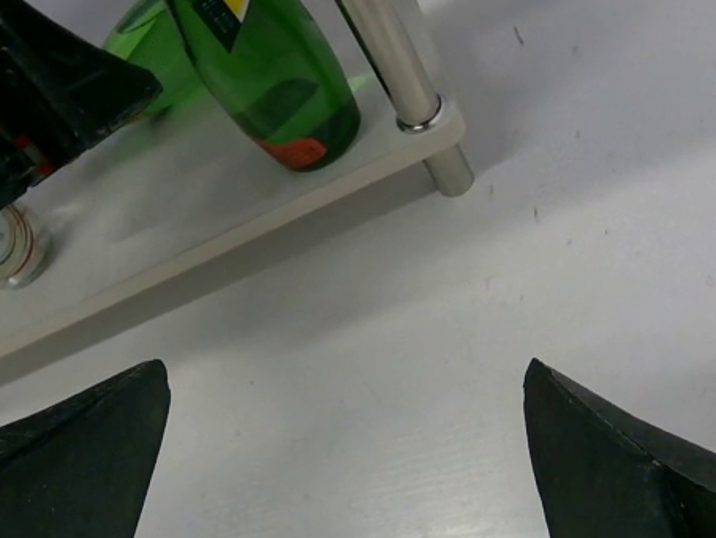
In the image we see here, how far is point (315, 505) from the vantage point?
33.5cm

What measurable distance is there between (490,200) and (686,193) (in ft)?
0.361

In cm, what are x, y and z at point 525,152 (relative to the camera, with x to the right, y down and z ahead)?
(10.6, -7.3, 39.6)

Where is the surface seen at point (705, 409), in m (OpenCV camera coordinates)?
(0.158, 0.063, 0.274)

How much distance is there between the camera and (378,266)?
0.402 m

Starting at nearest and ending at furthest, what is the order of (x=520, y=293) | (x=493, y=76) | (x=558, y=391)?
(x=558, y=391) < (x=520, y=293) < (x=493, y=76)

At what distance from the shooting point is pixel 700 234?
31.7 cm

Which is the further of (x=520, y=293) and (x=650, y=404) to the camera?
(x=520, y=293)

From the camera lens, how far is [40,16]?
0.288 m

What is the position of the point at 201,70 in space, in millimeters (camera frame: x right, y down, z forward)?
(-77, -98, 312)

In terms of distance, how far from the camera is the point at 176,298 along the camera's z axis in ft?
1.559

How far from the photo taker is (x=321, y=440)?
0.355 metres

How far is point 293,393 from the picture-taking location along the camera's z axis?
0.381 metres

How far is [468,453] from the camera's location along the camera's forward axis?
12.31 inches

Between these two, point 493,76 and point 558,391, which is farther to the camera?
point 493,76

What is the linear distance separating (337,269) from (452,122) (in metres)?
0.126

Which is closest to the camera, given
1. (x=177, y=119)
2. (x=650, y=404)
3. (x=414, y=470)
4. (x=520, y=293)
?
(x=650, y=404)

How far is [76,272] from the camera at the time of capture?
1.429 ft

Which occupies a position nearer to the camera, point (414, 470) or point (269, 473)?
point (414, 470)

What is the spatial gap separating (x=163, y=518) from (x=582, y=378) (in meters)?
0.262

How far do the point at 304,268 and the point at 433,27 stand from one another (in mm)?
226

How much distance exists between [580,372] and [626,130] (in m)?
0.156

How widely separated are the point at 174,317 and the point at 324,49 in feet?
0.757
